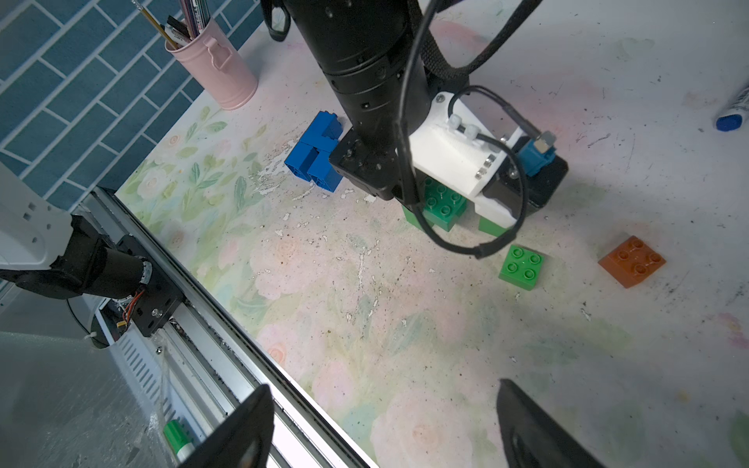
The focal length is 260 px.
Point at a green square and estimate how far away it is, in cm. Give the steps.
Position in the image: (521, 268)
Edges: (515, 285), (528, 250)
Size in pixels = sqrt((528 - 515)**2 + (285 - 250)**2) = 37 px
Real size ~ 3.5 cm
Distance = focal length * real size / size in pixels = 260 * 3.5 / 37 = 24.6 cm
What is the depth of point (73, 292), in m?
0.316
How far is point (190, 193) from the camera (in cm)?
47.4
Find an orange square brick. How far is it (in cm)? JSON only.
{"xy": [633, 260], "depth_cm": 23.5}
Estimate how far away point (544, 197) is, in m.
0.152
